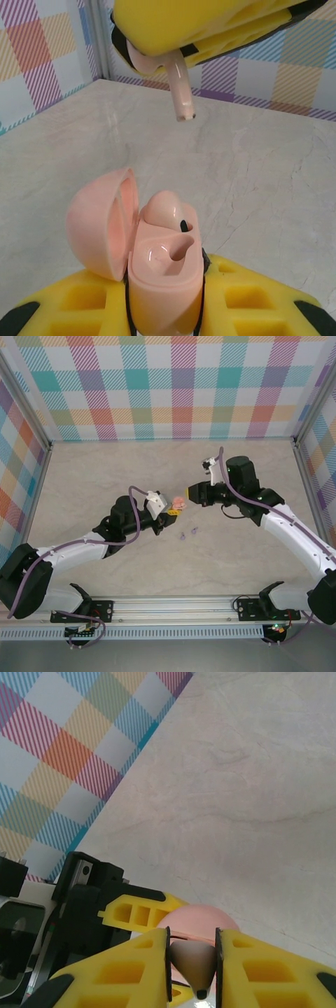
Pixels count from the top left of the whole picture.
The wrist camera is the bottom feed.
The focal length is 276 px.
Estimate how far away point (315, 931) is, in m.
0.301
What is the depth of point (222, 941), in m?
0.079
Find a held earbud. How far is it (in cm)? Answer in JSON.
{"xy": [194, 962], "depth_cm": 8.8}
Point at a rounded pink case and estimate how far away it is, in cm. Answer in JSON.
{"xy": [196, 918], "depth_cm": 13.4}
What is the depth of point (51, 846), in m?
0.708
